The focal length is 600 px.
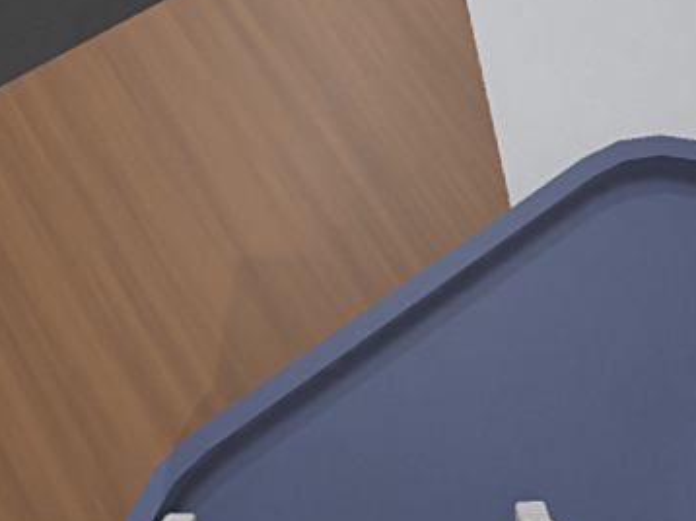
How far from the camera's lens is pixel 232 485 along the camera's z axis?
0.471 feet

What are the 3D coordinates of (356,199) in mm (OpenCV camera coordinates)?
(3, -16, 163)

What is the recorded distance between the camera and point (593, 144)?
15.8 centimetres

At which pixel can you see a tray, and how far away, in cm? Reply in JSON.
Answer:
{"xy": [658, 453], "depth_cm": 13.3}

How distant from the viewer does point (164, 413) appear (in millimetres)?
154

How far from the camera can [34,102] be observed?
7.15 inches

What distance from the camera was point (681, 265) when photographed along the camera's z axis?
14.4 centimetres

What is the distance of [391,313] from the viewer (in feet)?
0.466

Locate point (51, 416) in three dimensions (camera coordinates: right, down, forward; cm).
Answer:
(-7.2, 3.9, 15.7)

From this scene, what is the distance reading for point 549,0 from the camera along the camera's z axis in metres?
0.171

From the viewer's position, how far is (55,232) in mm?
170
